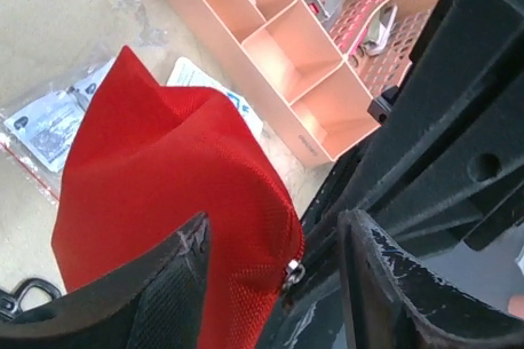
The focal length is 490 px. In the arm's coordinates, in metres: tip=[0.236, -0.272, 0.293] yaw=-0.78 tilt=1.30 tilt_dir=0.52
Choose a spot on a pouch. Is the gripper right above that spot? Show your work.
Pouch: at (160, 167)
Where the gripper would land: (255, 226)
Offset right in the picture ≈ -0.014 m
Offset up in the picture ≈ 0.026 m
Picture right, in the arm's axes = (cos(yaw), sin(yaw)) = (cos(-0.78), sin(-0.78)) = (0.711, -0.703)
Picture up, in the arm's axes = (-sin(yaw), cos(yaw)) = (0.703, 0.711)
Move = offset right × picture right + offset up × picture up = -0.014 × (0.711, -0.703) + 0.026 × (0.703, 0.711) = (0.008, 0.028) m
New position = tip + move = (0.236, -0.272) + (0.008, 0.028) = (0.244, -0.244) m
Distance to move = √(0.008² + 0.028²) = 0.029 m
Lined up (within 0.02 m)? 0.029 ≥ 0.02, so no
